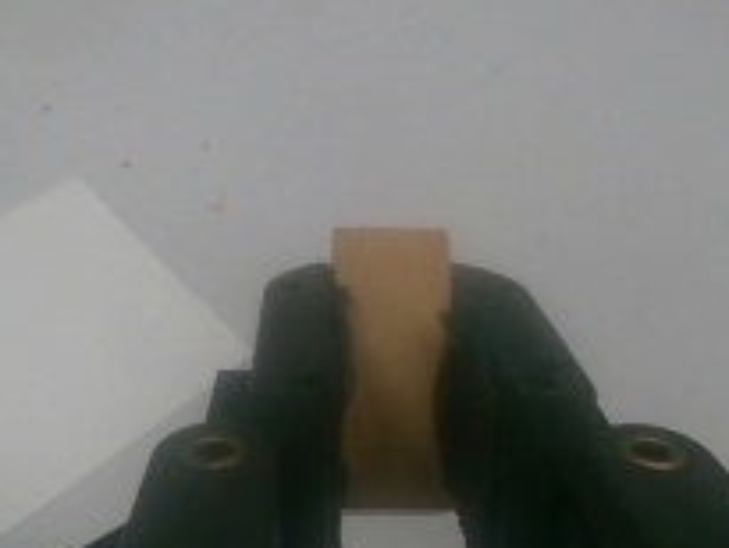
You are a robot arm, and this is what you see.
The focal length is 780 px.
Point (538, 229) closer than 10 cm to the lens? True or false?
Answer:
False
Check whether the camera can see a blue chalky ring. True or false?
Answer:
False
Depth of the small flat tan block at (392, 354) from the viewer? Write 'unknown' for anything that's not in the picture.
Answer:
10.2 cm
